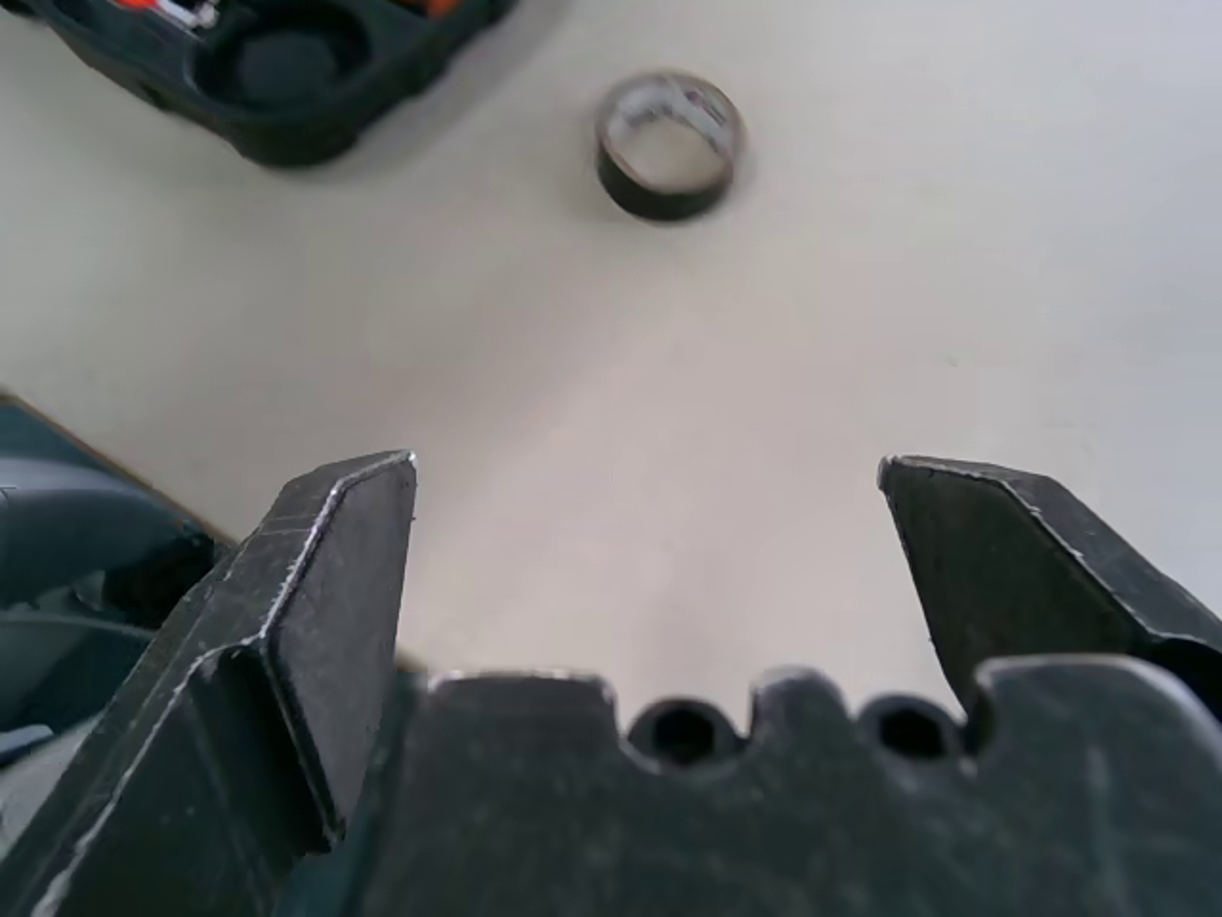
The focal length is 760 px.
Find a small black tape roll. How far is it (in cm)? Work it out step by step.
Location: (684, 100)
Edges: (598, 146), (741, 146)
Apparent size = 741 - 598 = 143 px
True size: about 4.8 cm
Distance = focal length * true size / apparent size = 760 * 4.8 / 143 = 25.5 cm
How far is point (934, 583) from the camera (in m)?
0.092
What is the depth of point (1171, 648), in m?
0.059
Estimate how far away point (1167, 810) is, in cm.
4.7
